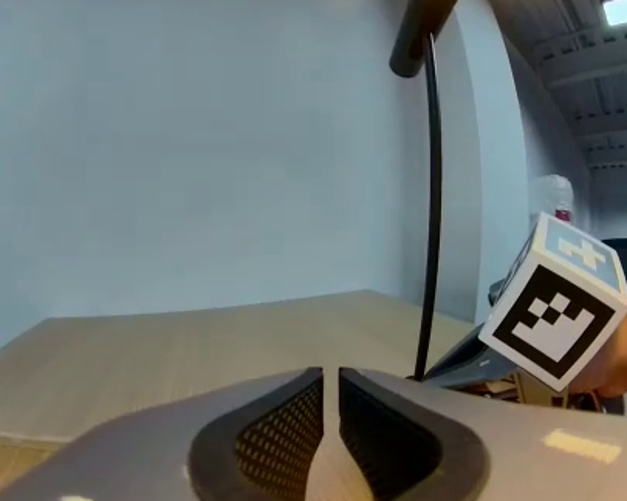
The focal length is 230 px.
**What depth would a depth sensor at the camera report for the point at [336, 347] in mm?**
Looks like 406 mm.

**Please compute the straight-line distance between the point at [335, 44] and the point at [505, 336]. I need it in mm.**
About 1021 mm, straight-line.

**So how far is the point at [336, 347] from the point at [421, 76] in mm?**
About 1199 mm.

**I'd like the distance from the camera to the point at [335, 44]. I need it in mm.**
I'd say 705 mm.

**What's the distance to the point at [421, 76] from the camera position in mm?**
I'd say 879 mm.

